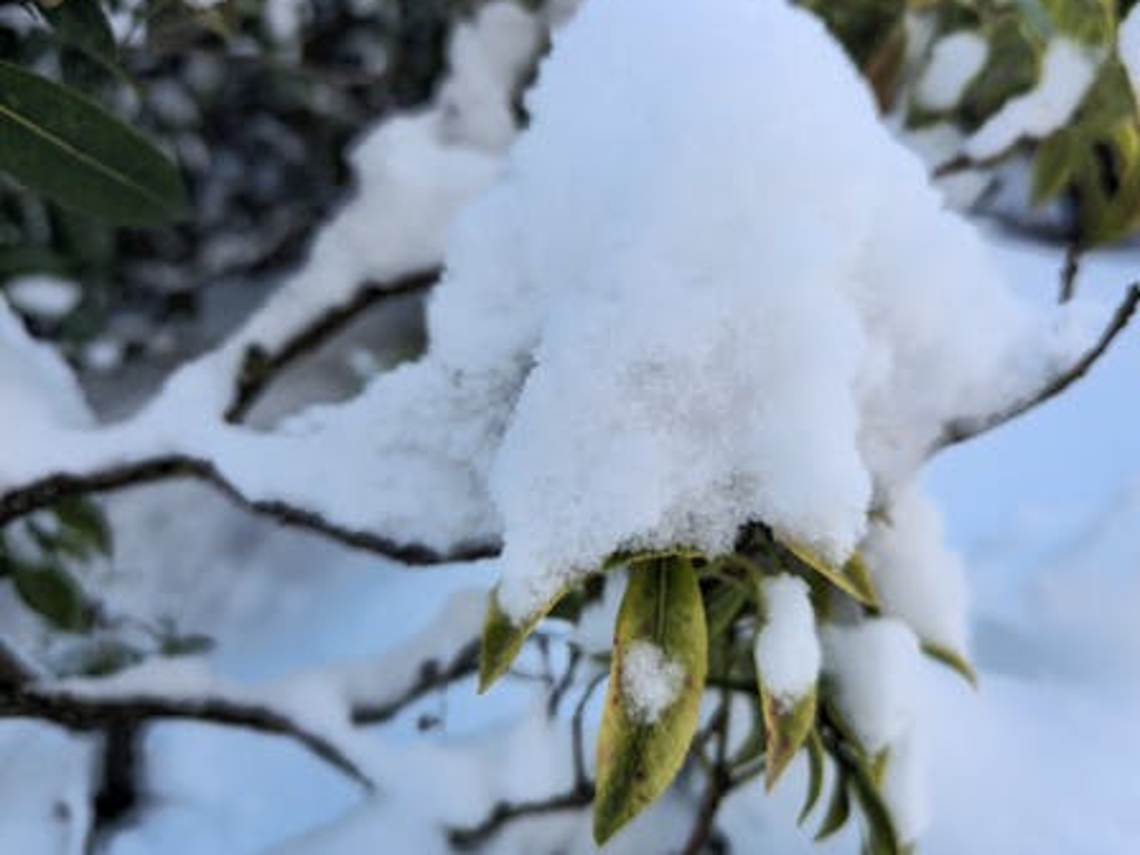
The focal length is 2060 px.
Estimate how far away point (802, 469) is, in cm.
54.9
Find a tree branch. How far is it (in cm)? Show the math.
Location: (314, 339)
Edges: (225, 413), (436, 268)
Size in the image = √((436 - 225)² + (413 - 268)²) = 256 px
True size ≈ 10.0 cm
Distance from the camera = focal length × true size / size in the image = 2060 × 10.0 / 256 = 80.5 cm
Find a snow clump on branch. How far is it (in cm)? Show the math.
Location: (708, 296)
Edges: (535, 611), (800, 11)
Size in the image = √((800 - 535)² + (611 - 11)²) = 656 px
True size ≈ 18.4 cm
Distance from the camera = focal length × true size / size in the image = 2060 × 18.4 / 656 = 57.8 cm
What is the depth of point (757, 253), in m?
0.566
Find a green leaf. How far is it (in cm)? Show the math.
Location: (622, 721)
Edges: (606, 841), (678, 558)
Size in the image = √((678 - 606)² + (841 - 558)²) = 292 px
True size ≈ 7.9 cm
Distance from the camera = focal length × true size / size in the image = 2060 × 7.9 / 292 = 55.7 cm
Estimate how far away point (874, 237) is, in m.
0.597
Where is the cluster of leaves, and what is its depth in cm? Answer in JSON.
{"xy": [1110, 108], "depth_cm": 77.2}
